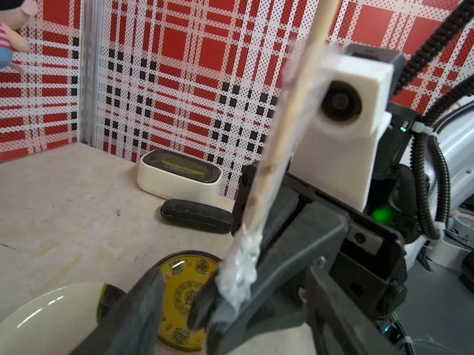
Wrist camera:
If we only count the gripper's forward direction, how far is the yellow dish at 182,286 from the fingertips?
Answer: About 15.8 centimeters
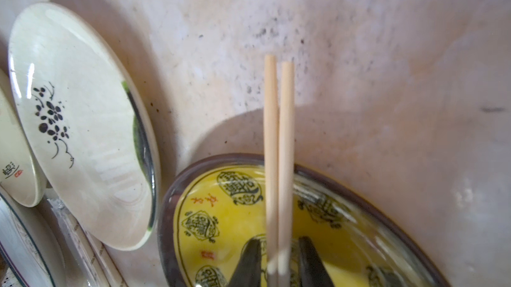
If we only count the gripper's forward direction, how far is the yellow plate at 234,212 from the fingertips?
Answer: About 2.3 centimeters
